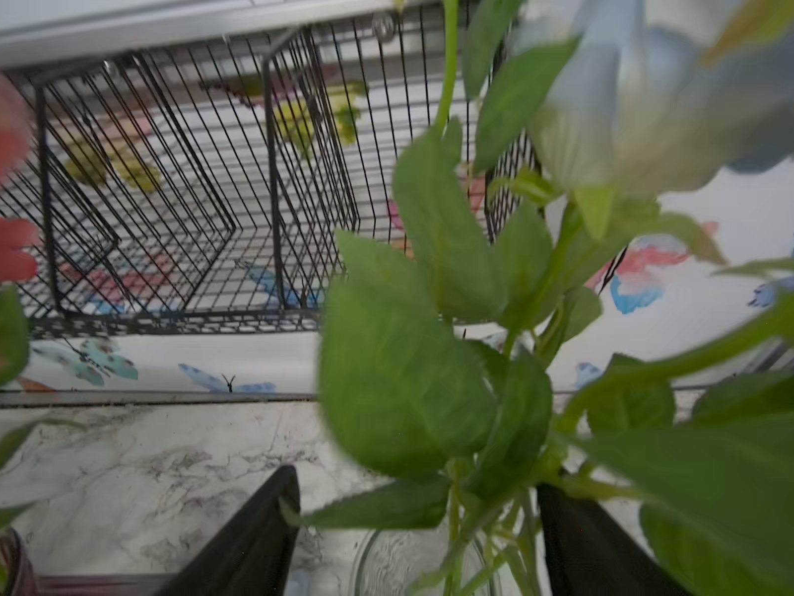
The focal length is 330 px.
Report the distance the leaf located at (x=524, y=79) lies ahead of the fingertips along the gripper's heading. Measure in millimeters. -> The along-axis distance from the fingertips to the leaf located at (x=524, y=79) works out to 50 millimeters.
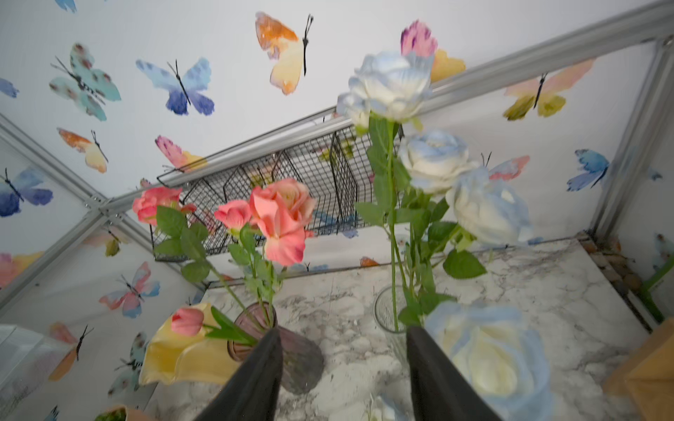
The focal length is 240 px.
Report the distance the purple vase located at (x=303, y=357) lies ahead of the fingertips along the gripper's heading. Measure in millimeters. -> The along-axis distance from the fingertips to the purple vase located at (x=303, y=357) works out to 238 millimeters.
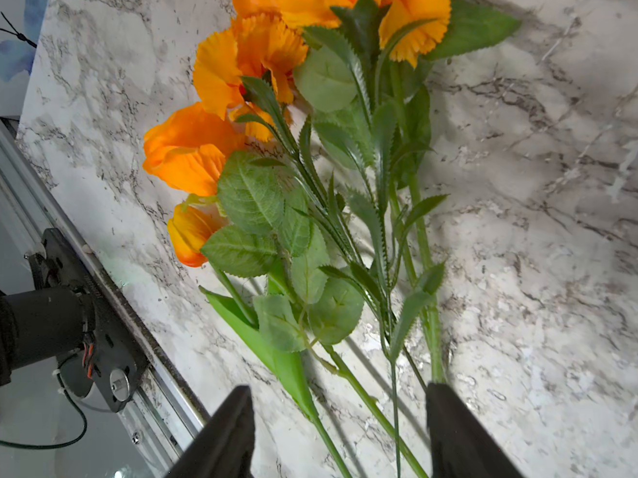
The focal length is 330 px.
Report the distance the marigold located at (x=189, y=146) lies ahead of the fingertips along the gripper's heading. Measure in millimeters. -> The along-axis distance from the fingertips to the marigold located at (x=189, y=146) works out to 140 millimeters.
